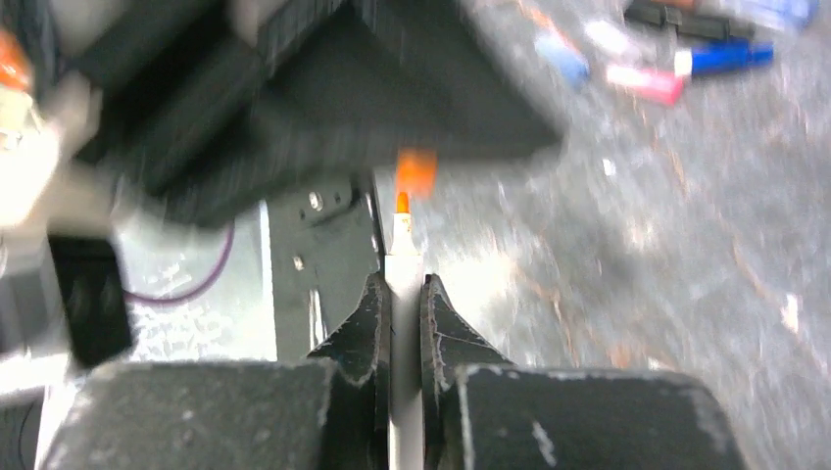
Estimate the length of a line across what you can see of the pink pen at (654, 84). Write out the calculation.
True size ≈ 4.2 cm
Edges: (607, 70), (680, 92)
Size in the image = sqrt((680 - 607)^2 + (92 - 70)^2) = 76 px
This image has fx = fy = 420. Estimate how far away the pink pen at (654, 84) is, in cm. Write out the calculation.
Distance = focal length * true size / size in the image = 420 * 4.2 / 76 = 23.2 cm
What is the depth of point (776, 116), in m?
0.206
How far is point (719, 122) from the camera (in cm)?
21.8
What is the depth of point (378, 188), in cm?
33.3
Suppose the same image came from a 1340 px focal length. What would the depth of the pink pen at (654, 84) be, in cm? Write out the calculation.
Distance = focal length * true size / size in the image = 1340 * 4.2 / 76 = 74.1 cm
